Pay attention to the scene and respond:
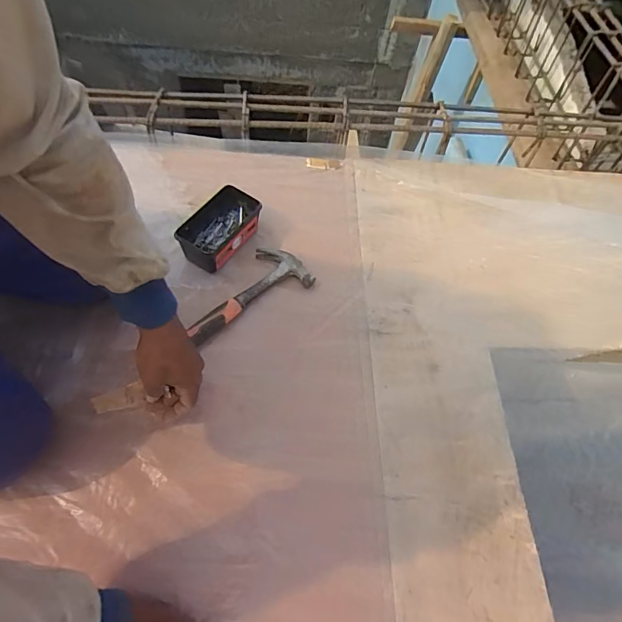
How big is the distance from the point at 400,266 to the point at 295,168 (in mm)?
295

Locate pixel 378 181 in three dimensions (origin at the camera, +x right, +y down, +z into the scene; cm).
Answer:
(13.3, -25.5, 86.5)

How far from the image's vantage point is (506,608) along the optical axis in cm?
53.9

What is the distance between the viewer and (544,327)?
703mm

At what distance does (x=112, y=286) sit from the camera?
1.451ft

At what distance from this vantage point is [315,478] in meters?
0.592

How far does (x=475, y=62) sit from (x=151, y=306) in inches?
71.29

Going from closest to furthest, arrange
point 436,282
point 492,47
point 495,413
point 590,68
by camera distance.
point 495,413
point 436,282
point 590,68
point 492,47

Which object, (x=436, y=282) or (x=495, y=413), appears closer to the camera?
(x=495, y=413)

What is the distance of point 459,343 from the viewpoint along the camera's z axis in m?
0.704

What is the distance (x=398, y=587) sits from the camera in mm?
538

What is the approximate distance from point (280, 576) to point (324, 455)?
155mm

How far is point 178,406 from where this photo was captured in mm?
572

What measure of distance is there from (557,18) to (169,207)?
1526 mm

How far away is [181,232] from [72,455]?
1.160 ft

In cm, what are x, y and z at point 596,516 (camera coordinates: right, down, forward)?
(38.1, 27.4, 58.4)

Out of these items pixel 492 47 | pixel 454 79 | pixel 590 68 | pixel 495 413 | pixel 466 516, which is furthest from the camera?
pixel 454 79

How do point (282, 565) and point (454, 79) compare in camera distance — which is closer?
point (282, 565)

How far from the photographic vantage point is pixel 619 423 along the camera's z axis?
0.609m

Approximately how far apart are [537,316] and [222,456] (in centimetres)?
53.7

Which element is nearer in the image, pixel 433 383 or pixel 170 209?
pixel 433 383

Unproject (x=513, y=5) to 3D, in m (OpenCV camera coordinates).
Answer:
(0.763, -1.152, 1.651)

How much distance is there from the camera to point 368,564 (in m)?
0.546
